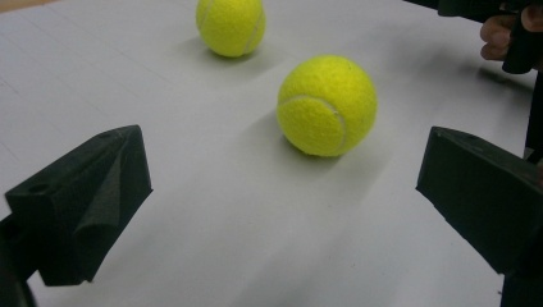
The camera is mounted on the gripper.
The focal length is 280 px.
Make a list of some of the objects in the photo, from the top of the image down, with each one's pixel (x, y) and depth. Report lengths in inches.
1. yellow tennis ball: [232, 28]; 9.4 in
2. yellow tennis ball: [327, 105]; 6.2 in

